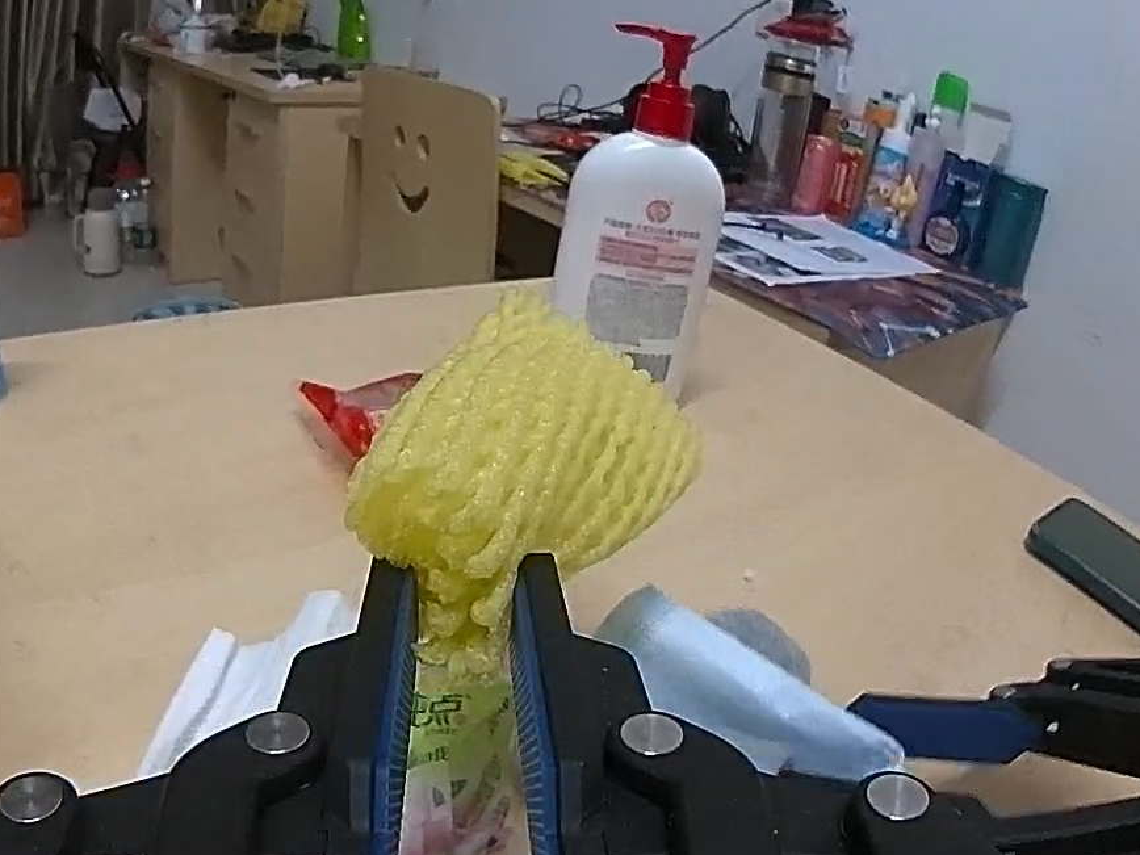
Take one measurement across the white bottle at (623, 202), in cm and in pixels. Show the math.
Real size ≈ 7.6 cm
Endpoints: (570, 190), (720, 224)
Apparent size = √((720 − 570)² + (224 − 190)²) = 154 px
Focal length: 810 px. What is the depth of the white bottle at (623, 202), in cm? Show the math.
Depth = focal length × real size ÷ apparent size = 810 × 7.6 ÷ 154 = 40.0 cm
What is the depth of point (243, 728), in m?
0.077
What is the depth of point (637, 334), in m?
0.398
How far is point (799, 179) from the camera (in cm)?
104.8
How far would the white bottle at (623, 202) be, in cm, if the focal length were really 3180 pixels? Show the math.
Depth = focal length × real size ÷ apparent size = 3180 × 7.6 ÷ 154 = 156.9 cm
